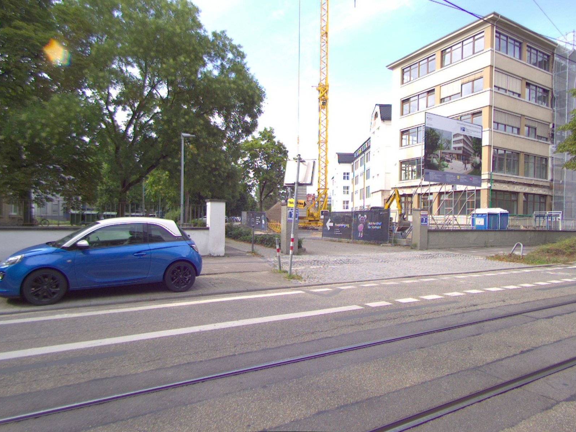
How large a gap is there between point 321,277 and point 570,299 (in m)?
5.12

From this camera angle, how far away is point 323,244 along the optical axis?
1812 centimetres

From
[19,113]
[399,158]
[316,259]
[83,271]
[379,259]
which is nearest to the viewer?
[83,271]

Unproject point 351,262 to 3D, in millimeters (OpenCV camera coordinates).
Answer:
(2138, 1527, 11966)

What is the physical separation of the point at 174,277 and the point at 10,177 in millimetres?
13456

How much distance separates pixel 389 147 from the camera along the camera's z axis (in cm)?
4679

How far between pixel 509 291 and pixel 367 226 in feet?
44.8

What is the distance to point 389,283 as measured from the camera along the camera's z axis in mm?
8299

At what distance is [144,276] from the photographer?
6997mm

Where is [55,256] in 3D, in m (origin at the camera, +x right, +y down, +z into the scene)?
(-4.05, 0.67, 6.22)

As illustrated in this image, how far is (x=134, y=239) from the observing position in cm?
685

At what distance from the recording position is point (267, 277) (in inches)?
349

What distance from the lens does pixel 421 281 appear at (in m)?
8.74

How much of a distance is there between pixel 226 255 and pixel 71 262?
6019 mm

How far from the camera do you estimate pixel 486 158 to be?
116 feet

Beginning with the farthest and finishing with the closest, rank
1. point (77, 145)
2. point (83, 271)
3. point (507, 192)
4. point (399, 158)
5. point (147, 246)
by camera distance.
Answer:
point (399, 158) → point (507, 192) → point (77, 145) → point (147, 246) → point (83, 271)

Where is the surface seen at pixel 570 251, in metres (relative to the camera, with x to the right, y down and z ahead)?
(13.14, 1.59, 16.34)

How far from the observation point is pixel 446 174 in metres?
19.4

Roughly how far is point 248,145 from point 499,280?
3486 cm

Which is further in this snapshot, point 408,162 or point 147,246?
point 408,162

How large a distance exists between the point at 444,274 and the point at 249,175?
3419cm

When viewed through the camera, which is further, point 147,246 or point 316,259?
point 316,259

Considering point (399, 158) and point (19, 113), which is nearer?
point (19, 113)
